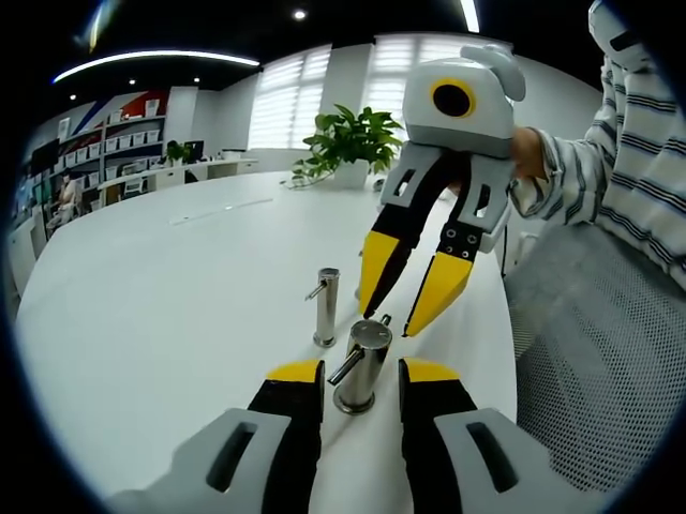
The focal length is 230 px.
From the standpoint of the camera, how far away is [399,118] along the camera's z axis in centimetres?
215.8

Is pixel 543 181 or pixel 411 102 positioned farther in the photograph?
pixel 543 181

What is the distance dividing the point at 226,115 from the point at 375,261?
540.5 cm

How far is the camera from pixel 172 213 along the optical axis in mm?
396

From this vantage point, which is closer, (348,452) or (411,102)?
(348,452)

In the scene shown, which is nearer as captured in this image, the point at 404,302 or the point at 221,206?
the point at 404,302

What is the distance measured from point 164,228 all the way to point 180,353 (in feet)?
1.094

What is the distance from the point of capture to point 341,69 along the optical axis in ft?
7.198

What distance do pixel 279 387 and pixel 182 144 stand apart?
3670 millimetres

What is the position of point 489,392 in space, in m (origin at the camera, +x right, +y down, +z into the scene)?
(0.103, 0.103, 0.134)

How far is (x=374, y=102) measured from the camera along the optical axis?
220.6 cm

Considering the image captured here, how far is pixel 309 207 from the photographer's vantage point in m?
0.539

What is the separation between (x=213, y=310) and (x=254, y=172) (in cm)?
335.5

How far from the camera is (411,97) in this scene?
0.114 m

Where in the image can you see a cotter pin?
(343, 367)

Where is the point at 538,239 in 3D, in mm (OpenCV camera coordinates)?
(285, -35, 273)

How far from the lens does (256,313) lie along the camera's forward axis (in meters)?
0.185

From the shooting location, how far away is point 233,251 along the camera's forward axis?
0.921ft
